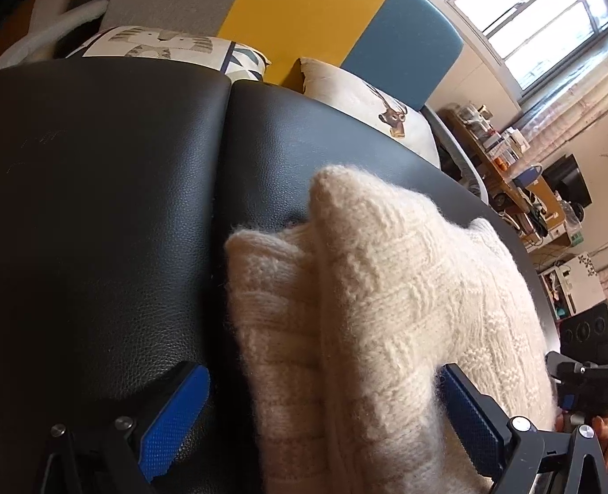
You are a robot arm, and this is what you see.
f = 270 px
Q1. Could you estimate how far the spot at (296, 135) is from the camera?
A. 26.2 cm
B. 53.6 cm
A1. A.

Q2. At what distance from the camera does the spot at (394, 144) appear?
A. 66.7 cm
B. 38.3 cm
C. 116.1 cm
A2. B.

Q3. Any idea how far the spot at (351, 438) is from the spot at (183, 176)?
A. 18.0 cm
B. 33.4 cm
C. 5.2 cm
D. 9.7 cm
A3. A.

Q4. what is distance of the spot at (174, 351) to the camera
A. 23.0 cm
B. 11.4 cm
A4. B.

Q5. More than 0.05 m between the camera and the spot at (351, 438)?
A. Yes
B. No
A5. A.

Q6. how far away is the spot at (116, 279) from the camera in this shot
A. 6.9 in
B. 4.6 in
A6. B.

